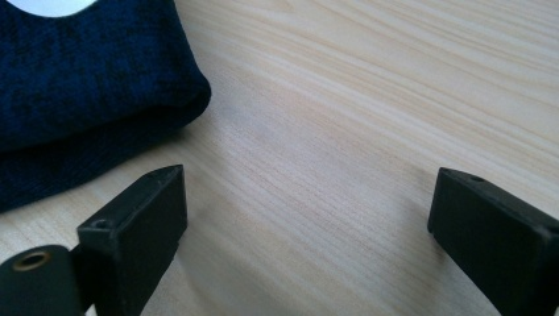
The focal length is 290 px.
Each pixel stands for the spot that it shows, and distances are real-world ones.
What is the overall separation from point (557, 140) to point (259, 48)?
136mm

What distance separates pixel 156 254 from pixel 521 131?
146mm

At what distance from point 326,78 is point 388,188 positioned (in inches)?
2.31

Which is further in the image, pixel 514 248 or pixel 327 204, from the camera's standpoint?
pixel 327 204

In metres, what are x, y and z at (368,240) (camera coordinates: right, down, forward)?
(0.031, 0.029, 0.099)

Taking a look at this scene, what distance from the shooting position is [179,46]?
0.11 m

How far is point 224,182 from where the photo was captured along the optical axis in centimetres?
11.0

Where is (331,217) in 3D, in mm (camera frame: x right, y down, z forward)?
(19, 22, 103)

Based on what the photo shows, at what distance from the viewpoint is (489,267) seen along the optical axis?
67 millimetres

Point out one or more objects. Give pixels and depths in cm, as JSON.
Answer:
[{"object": "garment", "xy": [86, 84], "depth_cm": 10.7}]

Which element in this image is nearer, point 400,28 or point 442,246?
point 442,246

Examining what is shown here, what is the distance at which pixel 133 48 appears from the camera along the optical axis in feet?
0.38

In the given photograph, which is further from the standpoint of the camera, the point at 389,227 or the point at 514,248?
the point at 389,227

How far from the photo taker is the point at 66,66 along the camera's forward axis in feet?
0.37

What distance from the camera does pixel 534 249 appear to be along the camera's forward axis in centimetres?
5.6

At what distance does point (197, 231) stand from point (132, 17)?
9.5cm

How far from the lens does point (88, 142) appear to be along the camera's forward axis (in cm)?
11.0

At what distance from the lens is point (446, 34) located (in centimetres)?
14.8
